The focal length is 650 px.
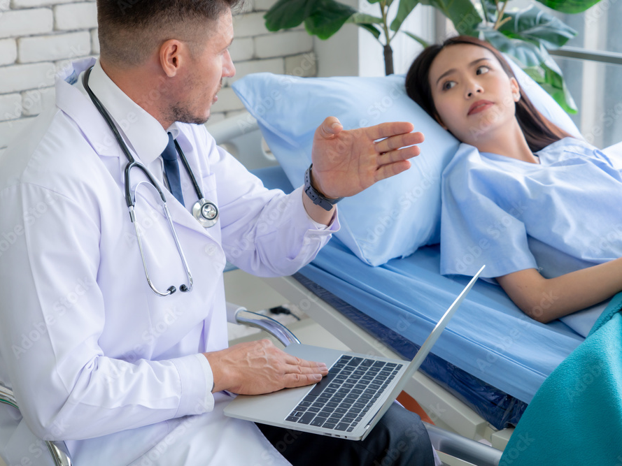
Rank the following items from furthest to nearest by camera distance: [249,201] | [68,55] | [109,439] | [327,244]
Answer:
[68,55]
[327,244]
[249,201]
[109,439]

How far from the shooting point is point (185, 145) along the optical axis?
1.30 metres

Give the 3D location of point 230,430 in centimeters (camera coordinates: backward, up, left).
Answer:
(-107, -32, 13)

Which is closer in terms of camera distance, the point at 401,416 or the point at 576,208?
the point at 401,416

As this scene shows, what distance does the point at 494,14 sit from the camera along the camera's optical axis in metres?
2.37

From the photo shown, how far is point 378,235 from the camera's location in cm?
162

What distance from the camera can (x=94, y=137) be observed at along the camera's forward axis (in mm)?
1068

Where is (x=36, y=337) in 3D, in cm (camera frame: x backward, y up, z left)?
(-93, -15, 39)

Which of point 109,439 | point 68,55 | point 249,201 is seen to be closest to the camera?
point 109,439

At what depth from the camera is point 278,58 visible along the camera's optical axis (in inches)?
103

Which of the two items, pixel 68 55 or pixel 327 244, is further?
pixel 68 55

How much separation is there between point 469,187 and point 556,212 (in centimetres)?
21

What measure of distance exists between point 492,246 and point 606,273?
0.84ft

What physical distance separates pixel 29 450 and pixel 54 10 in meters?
1.57

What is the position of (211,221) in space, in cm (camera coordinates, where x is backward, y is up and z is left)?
(-122, 2, 19)

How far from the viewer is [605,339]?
3.75 feet

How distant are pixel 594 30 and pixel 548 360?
199cm

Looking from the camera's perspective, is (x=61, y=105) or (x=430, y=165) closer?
(x=61, y=105)

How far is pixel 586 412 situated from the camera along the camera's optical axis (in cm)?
101

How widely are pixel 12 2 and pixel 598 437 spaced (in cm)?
203

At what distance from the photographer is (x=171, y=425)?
1060 millimetres

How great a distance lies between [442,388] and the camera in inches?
51.0

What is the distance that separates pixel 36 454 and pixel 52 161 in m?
0.47
